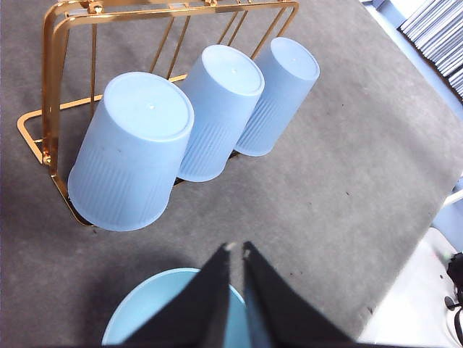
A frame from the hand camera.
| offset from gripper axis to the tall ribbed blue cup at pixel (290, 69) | 4.8cm to the right / 5.6cm up. |
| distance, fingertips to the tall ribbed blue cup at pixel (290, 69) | 22.2cm. |
